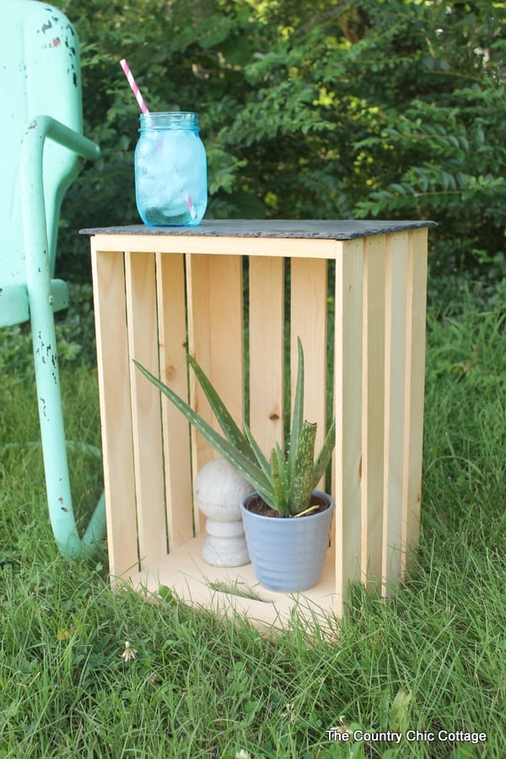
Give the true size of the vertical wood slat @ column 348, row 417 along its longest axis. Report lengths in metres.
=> Approximately 0.4 m
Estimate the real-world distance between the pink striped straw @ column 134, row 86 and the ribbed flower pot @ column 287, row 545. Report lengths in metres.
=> Approximately 0.6 m
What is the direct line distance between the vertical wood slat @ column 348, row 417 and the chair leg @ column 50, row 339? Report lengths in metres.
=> Approximately 0.4 m
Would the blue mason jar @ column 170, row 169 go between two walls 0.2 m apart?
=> Yes
